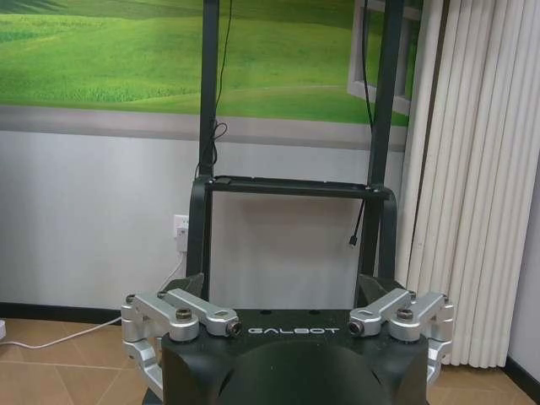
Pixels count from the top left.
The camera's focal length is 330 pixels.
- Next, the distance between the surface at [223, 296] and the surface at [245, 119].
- Around 62.2 cm.
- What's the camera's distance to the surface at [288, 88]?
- Around 105.6 cm.
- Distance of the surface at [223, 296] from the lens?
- Around 118.1 cm.
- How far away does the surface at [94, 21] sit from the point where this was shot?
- Around 103.1 cm.
